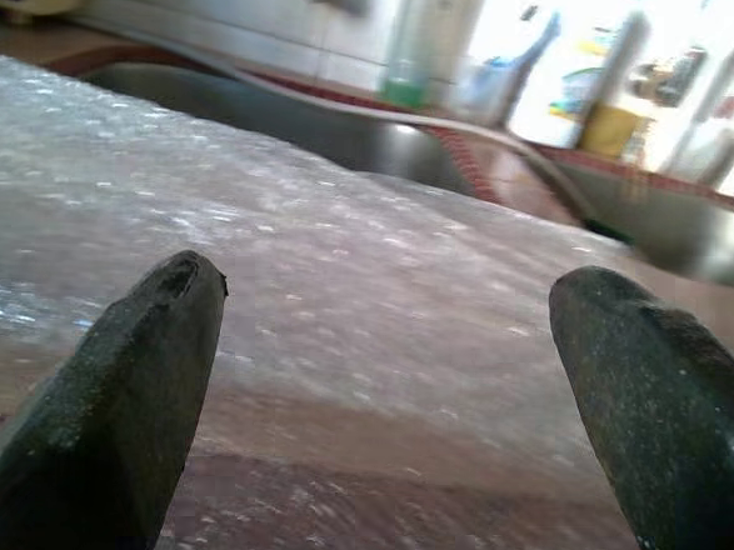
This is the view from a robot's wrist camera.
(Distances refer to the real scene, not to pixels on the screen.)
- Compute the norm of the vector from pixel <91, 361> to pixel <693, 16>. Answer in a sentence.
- Pixel <693, 16> lies at a distance from pixel <91, 361> of about 80 cm.
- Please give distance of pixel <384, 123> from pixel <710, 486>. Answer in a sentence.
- The distance from pixel <384, 123> to pixel <710, 486> is 60 cm.
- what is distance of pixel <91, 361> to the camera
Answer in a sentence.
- Measured from the camera, pixel <91, 361> is 6 cm away.
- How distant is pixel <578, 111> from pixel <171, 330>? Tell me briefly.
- Straight-line distance, pixel <171, 330> to pixel <578, 111>: 69 cm.
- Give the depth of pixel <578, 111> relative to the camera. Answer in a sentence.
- The camera sees pixel <578, 111> at a depth of 65 cm.
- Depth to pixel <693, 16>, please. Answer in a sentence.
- Relative to the camera, pixel <693, 16> sits at a depth of 63 cm.
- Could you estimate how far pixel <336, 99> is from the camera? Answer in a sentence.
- From the viewpoint of this photo, pixel <336, 99> is 61 cm away.
